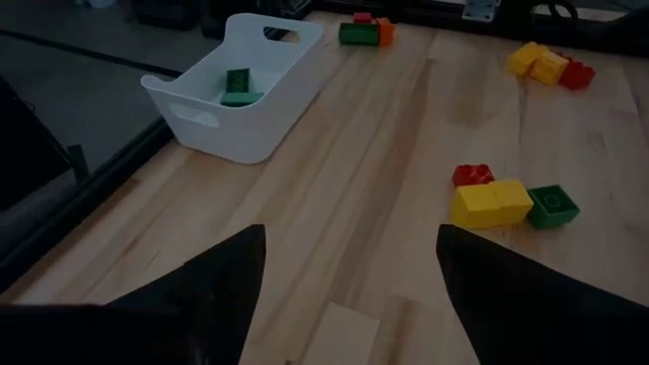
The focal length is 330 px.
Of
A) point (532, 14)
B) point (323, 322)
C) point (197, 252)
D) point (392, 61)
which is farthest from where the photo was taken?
point (532, 14)

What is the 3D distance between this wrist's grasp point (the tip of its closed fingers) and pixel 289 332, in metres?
0.169

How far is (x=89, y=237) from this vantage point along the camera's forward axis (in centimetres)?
30.5

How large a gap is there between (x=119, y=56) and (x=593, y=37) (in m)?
2.728

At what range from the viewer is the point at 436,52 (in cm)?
53.3

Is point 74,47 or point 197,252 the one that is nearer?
point 197,252

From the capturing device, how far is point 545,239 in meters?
0.296

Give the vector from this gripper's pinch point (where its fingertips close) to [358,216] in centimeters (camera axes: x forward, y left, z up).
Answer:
(20.7, -2.0, -1.1)

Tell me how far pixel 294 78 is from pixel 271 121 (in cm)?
5.9

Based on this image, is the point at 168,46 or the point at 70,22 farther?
the point at 70,22

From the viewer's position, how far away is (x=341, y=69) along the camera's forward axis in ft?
1.643

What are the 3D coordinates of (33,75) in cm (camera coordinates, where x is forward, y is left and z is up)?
(218.1, 196.5, 73.7)

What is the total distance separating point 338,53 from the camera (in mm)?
536

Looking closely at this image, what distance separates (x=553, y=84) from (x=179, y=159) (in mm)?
512

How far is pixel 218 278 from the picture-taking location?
70 mm

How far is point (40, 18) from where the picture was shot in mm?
2798

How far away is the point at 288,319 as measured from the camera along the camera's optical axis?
0.827ft

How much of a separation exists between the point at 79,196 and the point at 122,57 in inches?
99.12

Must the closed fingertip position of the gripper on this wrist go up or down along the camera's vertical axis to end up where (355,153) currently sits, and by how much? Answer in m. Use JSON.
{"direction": "up", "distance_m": 0.055}

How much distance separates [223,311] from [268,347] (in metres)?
0.190

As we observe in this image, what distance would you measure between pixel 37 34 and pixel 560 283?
11.988 feet

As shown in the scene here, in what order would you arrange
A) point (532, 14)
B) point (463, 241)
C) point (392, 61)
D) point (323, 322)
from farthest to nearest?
point (532, 14) > point (392, 61) > point (323, 322) > point (463, 241)

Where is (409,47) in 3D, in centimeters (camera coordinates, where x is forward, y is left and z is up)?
(54.5, -13.7, 23.0)

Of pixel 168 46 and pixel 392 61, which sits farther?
pixel 168 46

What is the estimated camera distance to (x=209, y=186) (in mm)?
346

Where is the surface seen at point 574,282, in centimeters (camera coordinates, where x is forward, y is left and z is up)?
(6.7, -5.1, -2.0)

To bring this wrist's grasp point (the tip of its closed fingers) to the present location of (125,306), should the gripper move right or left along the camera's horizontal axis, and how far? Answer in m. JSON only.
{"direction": "left", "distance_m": 0.045}
